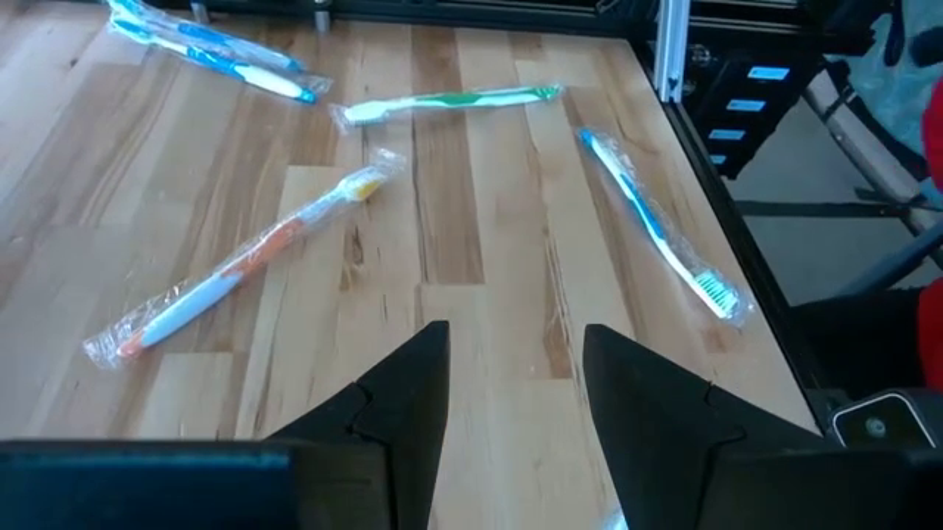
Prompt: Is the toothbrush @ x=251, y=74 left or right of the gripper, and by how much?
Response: Around 7.6 inches to the left.

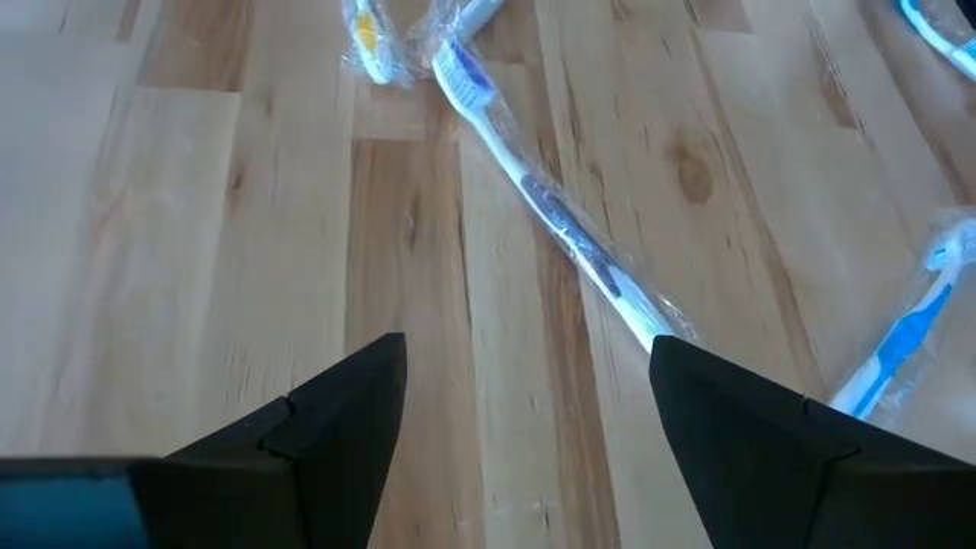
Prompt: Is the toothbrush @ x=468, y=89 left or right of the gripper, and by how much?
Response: Around 0.8 inches to the left.

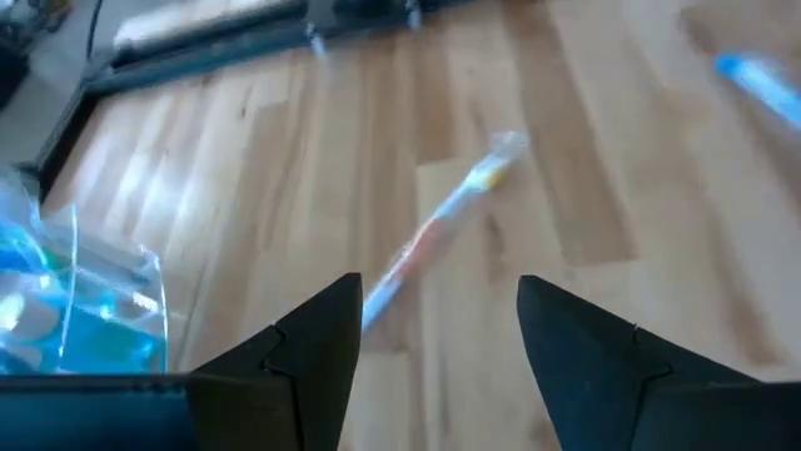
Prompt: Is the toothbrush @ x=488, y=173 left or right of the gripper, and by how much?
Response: Around 2.0 inches to the right.

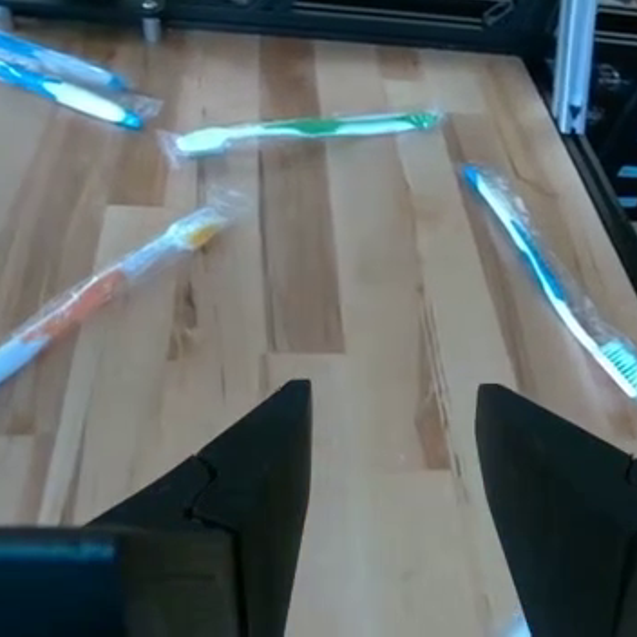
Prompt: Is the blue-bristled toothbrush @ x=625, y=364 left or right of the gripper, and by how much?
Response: Around 5.3 inches to the right.

